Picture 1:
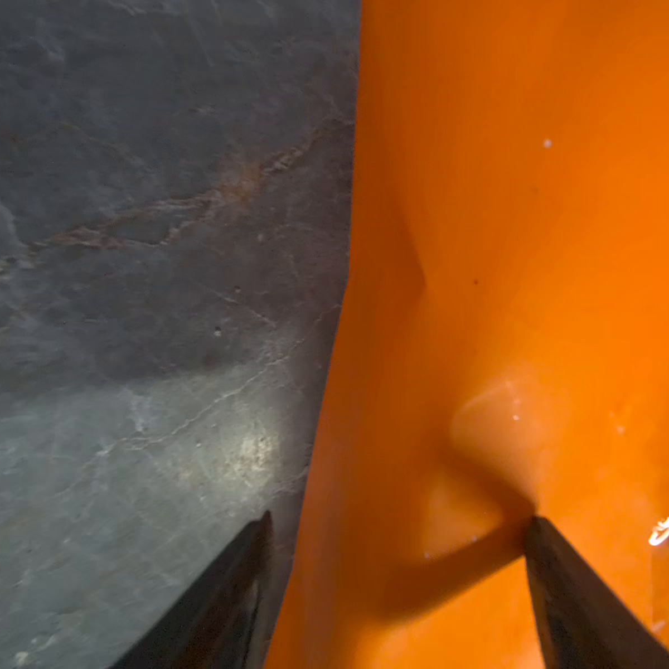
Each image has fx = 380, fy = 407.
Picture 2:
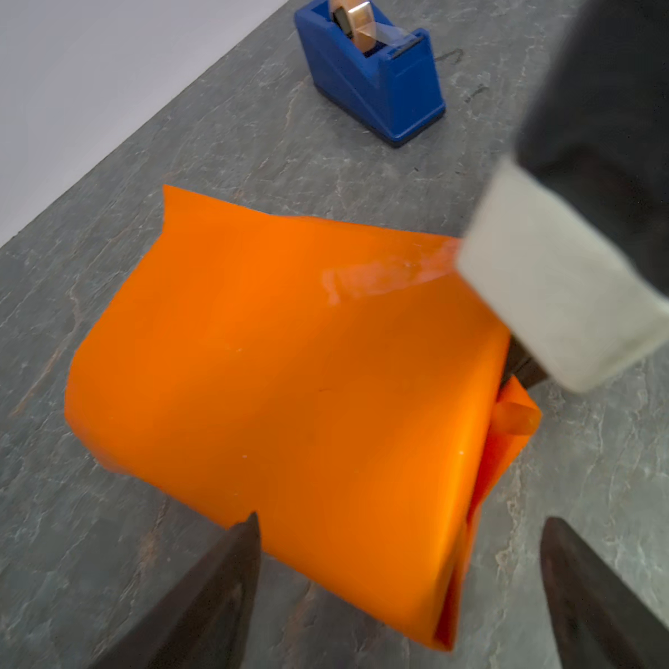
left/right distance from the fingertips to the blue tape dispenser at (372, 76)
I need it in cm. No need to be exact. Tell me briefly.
For the blue tape dispenser at (372, 76): 1 centimeter left.
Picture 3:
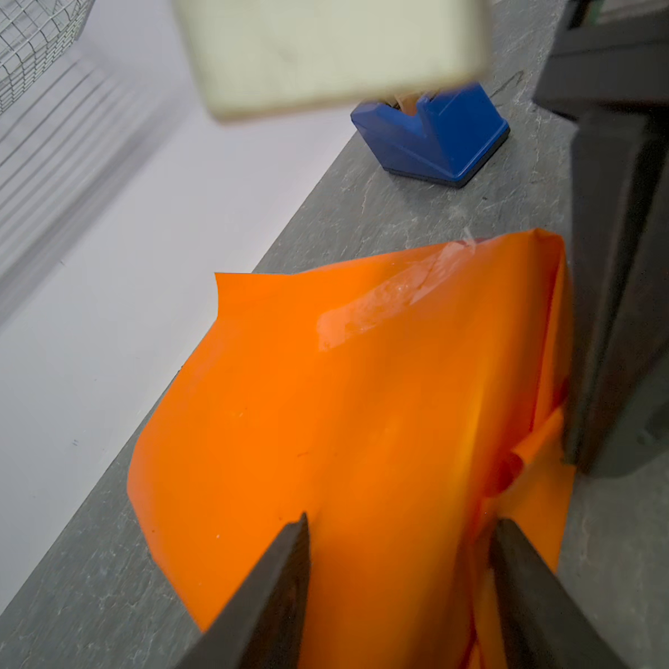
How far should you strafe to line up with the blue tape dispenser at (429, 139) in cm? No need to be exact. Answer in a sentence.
It's 3 centimeters right.
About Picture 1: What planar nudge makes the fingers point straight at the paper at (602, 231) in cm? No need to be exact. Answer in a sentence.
Translate 4 centimeters right and 7 centimeters up.
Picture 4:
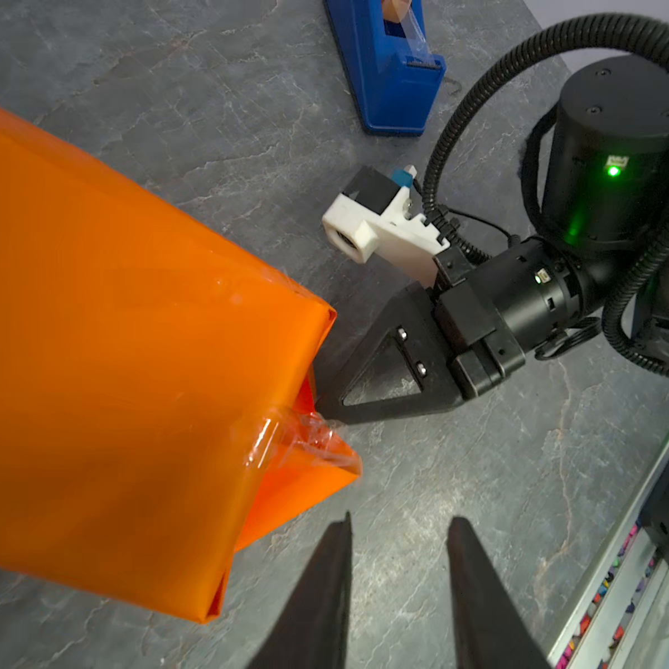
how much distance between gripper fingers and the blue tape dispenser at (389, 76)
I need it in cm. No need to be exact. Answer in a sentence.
It measures 31 centimeters.
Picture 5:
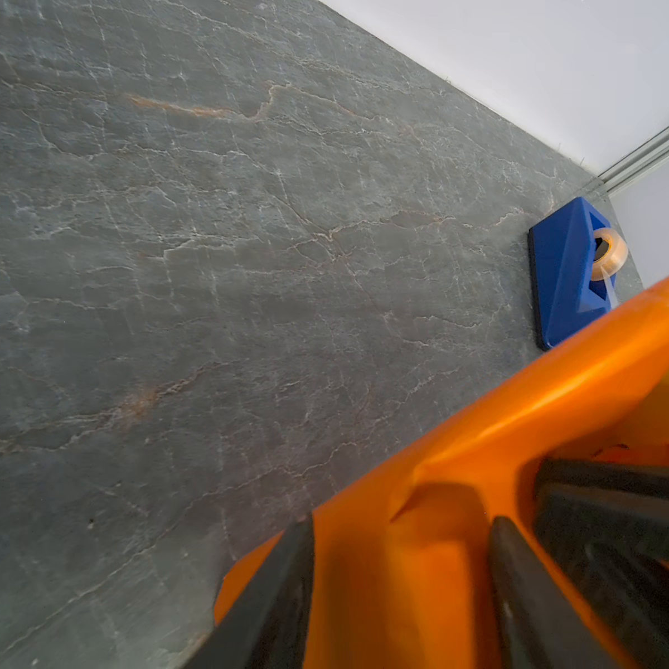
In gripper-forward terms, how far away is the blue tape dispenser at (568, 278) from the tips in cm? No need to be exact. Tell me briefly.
The blue tape dispenser at (568, 278): 29 centimeters.
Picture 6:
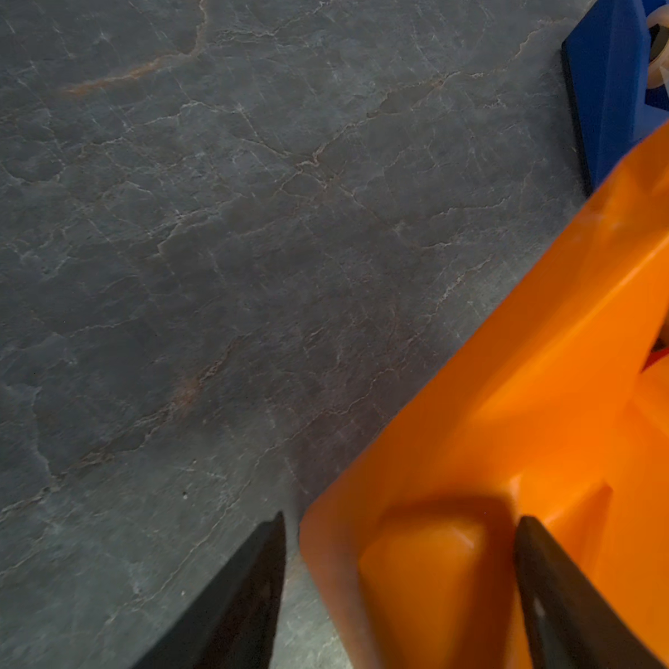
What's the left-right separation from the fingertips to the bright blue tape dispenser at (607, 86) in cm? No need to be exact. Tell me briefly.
Maybe 18 centimeters right.
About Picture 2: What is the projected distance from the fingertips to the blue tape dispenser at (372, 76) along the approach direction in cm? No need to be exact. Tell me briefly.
About 31 centimeters.
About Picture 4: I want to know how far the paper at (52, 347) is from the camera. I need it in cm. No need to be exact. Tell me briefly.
About 13 centimeters from the camera.
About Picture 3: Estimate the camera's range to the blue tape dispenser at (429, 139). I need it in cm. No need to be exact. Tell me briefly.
Close to 30 centimeters.
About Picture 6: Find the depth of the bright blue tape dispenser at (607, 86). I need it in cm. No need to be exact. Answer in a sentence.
The bright blue tape dispenser at (607, 86) sits about 31 centimeters away.
